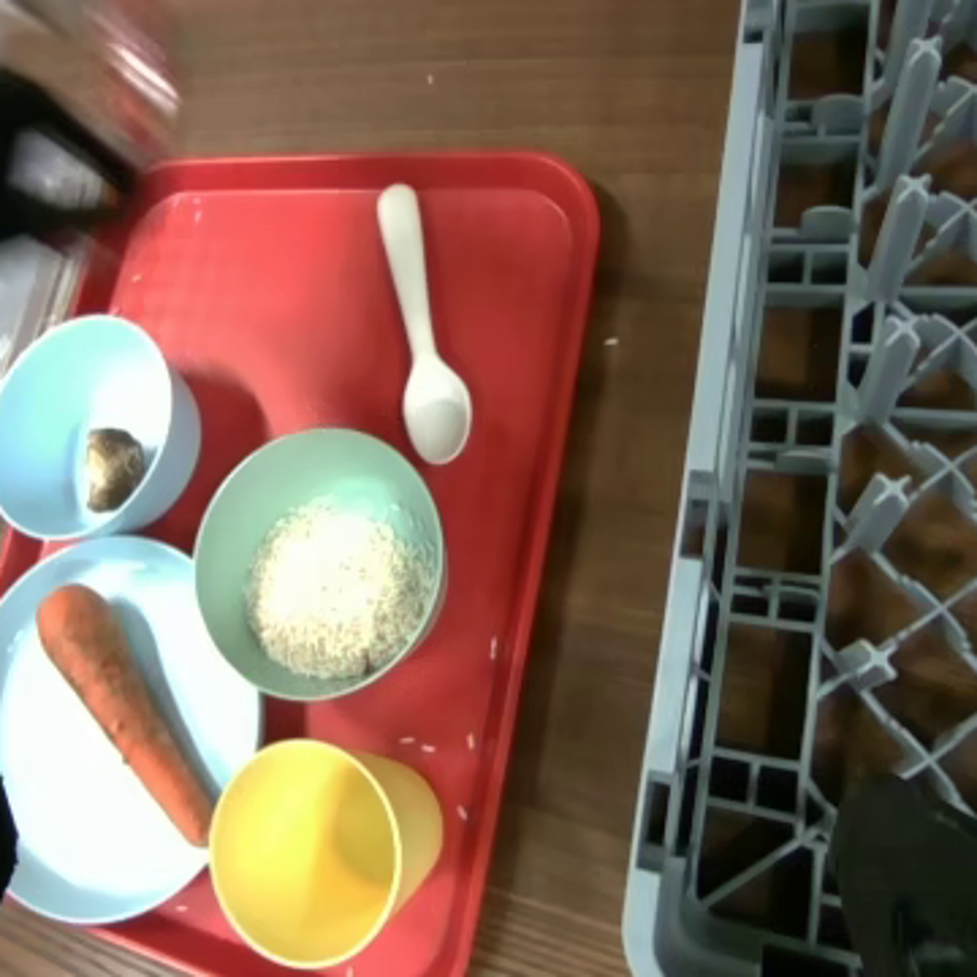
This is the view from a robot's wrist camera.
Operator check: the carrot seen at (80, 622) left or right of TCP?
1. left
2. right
1
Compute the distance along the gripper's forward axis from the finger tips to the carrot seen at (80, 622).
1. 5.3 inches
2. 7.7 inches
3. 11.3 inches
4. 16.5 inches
3
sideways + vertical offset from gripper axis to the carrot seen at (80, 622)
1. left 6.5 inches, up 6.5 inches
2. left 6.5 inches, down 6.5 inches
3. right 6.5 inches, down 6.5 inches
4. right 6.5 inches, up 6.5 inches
2
